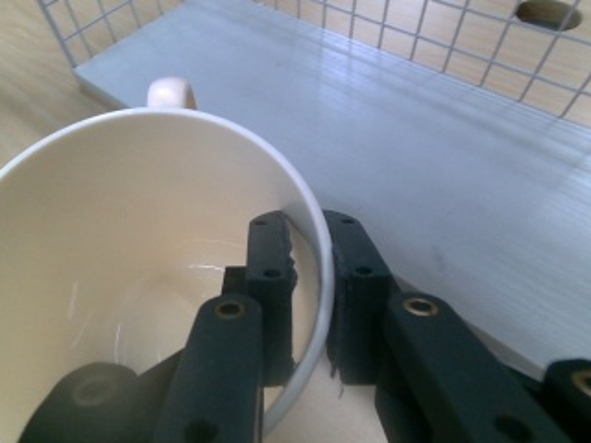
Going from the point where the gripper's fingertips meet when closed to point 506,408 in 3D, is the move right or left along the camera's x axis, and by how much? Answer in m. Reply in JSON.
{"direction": "right", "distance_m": 0.025}

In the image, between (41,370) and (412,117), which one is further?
(412,117)

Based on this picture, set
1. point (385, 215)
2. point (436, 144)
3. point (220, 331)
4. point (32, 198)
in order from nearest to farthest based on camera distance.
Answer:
point (220, 331)
point (32, 198)
point (385, 215)
point (436, 144)

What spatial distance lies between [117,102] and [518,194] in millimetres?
265

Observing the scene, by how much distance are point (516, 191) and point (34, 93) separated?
0.356 metres

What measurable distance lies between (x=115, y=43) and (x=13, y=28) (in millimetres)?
139

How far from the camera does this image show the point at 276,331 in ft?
0.254

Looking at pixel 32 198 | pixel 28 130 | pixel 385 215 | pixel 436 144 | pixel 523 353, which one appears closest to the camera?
pixel 32 198

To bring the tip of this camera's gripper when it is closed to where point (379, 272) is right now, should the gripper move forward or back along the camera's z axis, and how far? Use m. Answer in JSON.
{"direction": "back", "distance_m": 0.034}

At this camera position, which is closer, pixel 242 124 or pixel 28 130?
pixel 242 124

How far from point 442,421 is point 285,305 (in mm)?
33

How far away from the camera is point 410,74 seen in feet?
0.931

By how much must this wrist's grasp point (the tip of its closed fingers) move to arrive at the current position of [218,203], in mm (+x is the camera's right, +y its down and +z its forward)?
(-31, -13, 47)

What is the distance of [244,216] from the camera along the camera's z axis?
0.159m

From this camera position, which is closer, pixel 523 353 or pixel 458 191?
pixel 523 353

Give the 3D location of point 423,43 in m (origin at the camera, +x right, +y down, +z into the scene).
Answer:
(0.102, -0.143, 0.328)

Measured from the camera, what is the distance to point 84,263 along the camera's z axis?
0.151m

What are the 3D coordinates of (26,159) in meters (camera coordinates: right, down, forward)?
(-0.074, -0.017, 0.104)

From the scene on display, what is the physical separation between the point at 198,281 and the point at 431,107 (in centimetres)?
18.4

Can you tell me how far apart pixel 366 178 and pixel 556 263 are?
100 millimetres

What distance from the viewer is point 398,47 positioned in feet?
1.060

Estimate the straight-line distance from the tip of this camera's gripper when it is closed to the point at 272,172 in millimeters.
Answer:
21

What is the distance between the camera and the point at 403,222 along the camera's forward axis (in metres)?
0.213

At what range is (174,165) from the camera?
5.61 inches

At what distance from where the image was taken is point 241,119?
262 millimetres

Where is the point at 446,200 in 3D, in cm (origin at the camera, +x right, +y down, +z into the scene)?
(8.0, -1.1, 22.1)

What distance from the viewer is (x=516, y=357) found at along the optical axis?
0.175m
